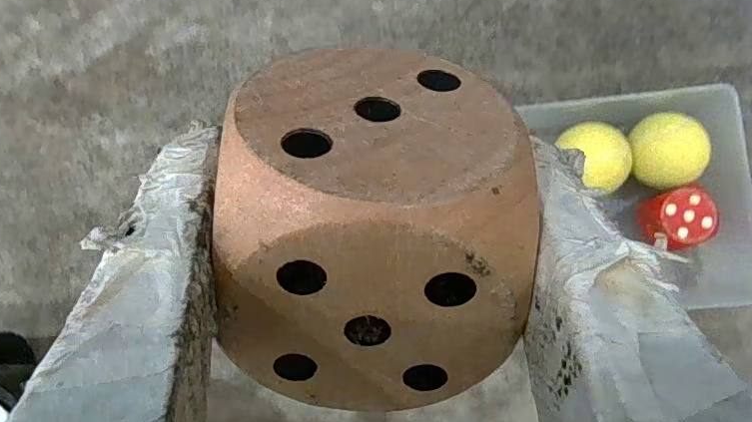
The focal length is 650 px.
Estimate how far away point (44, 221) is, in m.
0.640
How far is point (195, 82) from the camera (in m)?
0.637
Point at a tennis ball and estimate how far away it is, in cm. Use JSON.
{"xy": [595, 138], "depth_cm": 54.1}
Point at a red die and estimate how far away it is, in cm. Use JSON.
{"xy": [679, 220], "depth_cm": 53.5}
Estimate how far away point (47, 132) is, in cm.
64.6
